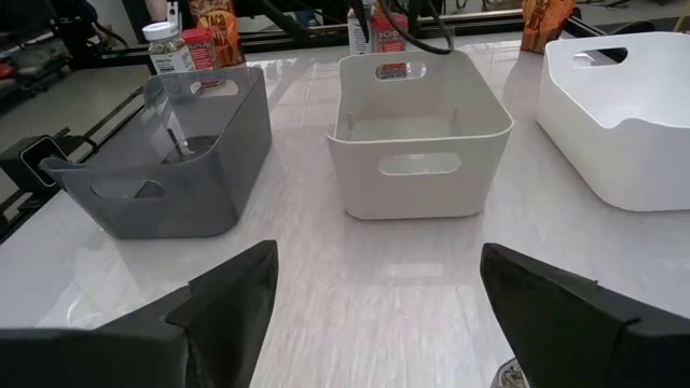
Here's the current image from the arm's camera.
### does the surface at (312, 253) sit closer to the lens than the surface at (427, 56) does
Yes

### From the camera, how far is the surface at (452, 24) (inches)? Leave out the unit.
27.9

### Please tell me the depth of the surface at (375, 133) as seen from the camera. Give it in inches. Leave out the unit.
16.4

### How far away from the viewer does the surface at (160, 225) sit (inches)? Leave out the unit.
11.3

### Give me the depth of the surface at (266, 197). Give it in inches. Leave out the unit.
13.5

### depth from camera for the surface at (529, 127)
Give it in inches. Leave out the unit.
16.0

